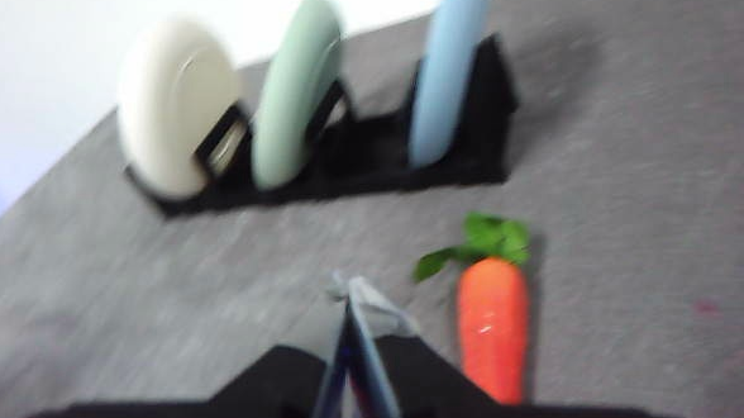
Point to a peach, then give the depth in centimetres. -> I can't spot any peach.
